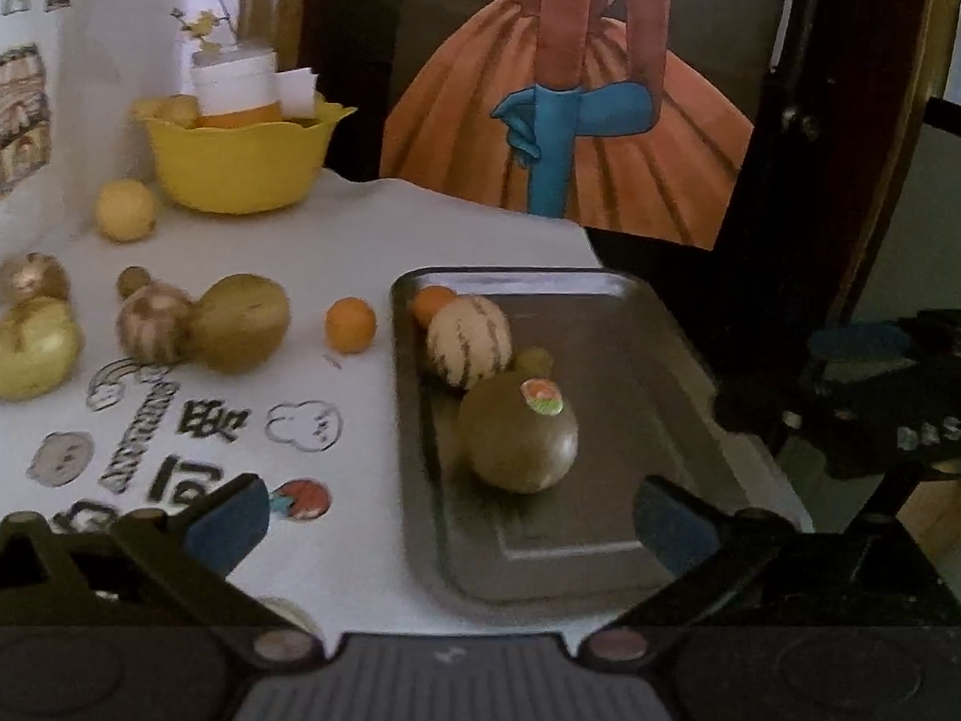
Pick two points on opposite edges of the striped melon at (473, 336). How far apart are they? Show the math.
Actual size ≈ 5.1 cm
Endpoints: (428, 361), (506, 319)
Size in pixels = √((506 - 428)² + (361 - 319)²) = 89 px
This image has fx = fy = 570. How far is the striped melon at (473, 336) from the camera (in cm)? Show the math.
Depth = focal length · actual size / size in pixels = 570 · 5.1 / 89 = 32.7 cm
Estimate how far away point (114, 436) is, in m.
0.256
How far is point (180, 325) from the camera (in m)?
0.301
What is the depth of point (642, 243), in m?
0.940
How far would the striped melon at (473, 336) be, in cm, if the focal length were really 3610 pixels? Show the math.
Depth = focal length · actual size / size in pixels = 3610 · 5.1 / 89 = 206.9 cm
